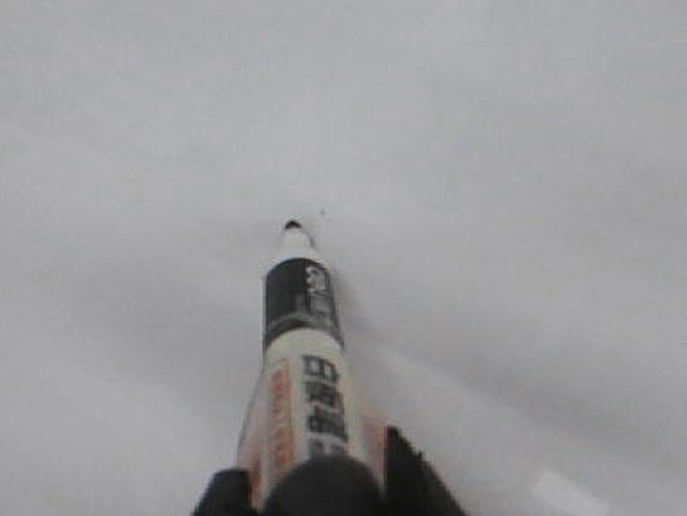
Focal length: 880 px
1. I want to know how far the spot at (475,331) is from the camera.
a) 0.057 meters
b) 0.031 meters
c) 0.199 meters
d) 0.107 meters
c
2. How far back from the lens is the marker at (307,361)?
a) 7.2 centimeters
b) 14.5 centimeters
b
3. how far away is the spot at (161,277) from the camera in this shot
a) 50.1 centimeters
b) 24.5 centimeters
b
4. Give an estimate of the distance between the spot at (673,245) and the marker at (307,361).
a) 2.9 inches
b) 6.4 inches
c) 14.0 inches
a
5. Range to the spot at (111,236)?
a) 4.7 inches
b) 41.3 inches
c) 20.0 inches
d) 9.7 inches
d
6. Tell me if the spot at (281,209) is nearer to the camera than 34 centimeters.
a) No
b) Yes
b
